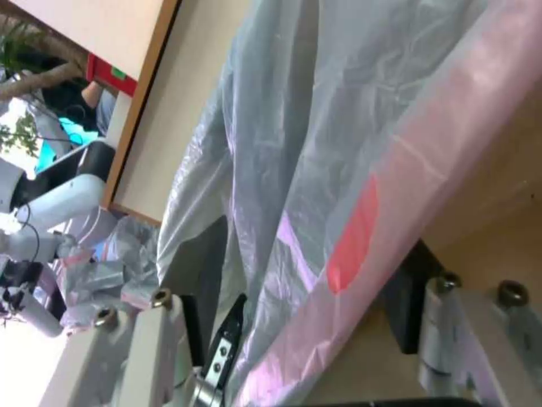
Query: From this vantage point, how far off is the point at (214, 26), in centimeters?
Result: About 32.5 centimeters.
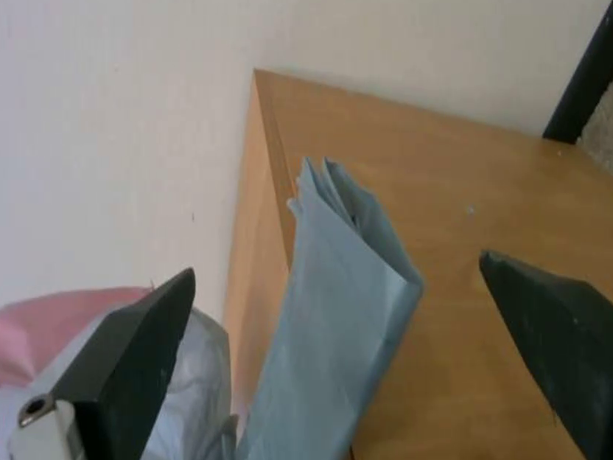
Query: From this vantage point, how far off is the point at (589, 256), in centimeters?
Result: About 29.0 centimeters.
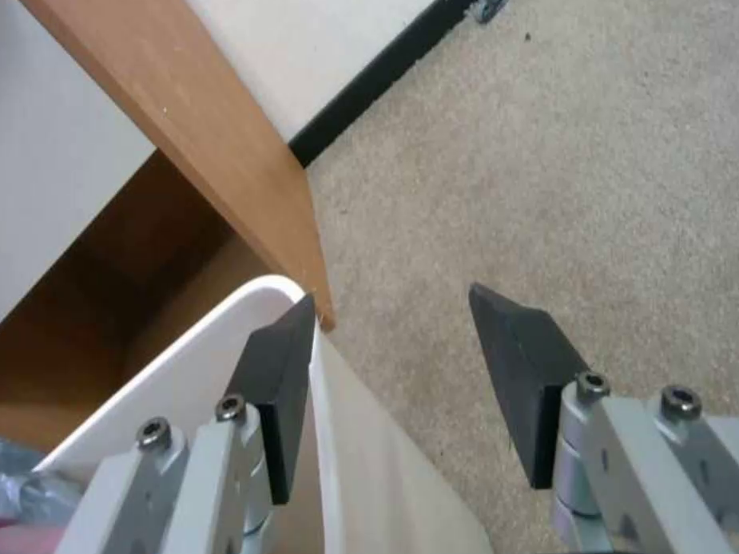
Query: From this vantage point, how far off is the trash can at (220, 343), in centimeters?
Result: About 20.3 centimeters.
